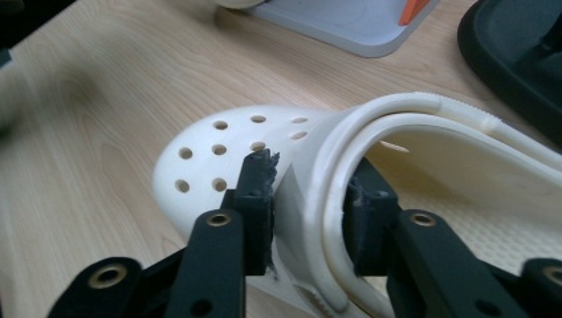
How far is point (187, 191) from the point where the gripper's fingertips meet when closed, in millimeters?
56

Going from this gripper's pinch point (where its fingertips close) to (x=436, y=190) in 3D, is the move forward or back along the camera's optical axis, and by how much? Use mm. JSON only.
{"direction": "forward", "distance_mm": 28}

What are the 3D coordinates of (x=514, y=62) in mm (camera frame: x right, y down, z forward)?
(143, -58, 174)

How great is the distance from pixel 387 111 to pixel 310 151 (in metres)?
0.027

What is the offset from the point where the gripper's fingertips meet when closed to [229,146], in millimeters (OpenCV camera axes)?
(-33, -12, 28)

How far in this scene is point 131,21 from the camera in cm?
37.0

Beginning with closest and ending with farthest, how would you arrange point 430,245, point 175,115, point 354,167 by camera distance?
1. point 430,245
2. point 354,167
3. point 175,115

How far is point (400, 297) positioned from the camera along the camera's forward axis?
0.066m

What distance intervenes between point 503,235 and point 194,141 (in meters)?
0.150

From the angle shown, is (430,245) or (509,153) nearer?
(430,245)

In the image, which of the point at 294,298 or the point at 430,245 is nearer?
the point at 430,245

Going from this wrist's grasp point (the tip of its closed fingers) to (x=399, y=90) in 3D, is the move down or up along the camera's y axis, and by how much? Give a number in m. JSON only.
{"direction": "up", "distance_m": 0.056}

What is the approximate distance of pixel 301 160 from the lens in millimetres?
87

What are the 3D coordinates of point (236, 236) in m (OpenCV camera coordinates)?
(-0.010, 0.017, 0.064)

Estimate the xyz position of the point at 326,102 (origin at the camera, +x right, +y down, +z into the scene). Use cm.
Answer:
(3.6, -4.3, 22.3)

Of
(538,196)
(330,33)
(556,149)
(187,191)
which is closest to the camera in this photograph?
(538,196)

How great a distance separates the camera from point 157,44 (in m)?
0.329

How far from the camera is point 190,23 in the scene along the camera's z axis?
0.330 metres

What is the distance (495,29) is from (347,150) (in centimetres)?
18.1

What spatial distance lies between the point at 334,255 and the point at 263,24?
0.271m

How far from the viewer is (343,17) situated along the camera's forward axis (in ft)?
0.810

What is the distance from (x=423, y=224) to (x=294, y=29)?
24.6 cm

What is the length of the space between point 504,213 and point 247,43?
248 mm

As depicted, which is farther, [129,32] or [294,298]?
[129,32]

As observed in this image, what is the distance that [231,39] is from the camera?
11.56 inches

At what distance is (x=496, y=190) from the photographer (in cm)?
11.5

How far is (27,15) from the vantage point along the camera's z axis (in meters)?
0.454
